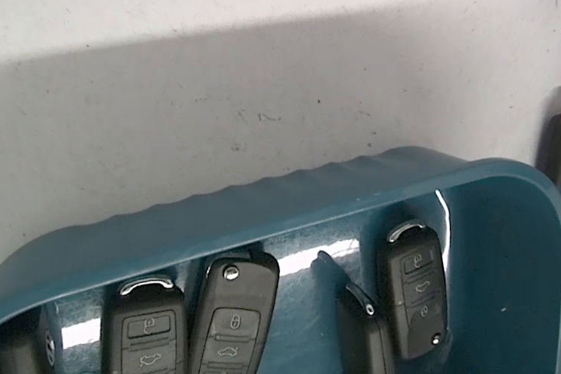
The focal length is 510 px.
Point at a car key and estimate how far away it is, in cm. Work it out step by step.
Location: (145, 332)
Edge pixels: (104, 361), (185, 361)
Size in the image = 185 − 104 = 81 px
Physical size ≈ 3.2 cm
Depth = focal length × physical size / size in the image = 510 × 3.2 / 81 = 20.1 cm
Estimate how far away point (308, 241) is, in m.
0.236
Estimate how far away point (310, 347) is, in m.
0.250
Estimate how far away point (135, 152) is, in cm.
20.0
